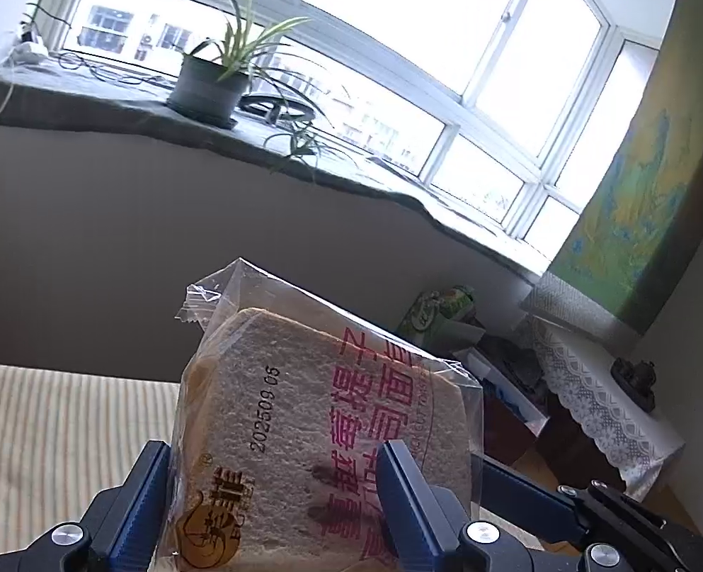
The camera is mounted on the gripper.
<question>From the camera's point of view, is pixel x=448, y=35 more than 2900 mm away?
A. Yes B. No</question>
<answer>B</answer>
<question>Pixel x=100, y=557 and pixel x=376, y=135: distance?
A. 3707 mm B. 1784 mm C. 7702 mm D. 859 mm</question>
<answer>B</answer>
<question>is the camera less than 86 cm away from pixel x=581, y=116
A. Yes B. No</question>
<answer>B</answer>
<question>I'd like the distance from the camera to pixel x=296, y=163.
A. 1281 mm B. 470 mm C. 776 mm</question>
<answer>C</answer>
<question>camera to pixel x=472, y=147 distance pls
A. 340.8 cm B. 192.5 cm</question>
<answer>B</answer>
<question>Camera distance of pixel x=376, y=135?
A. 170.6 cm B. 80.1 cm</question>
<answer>A</answer>
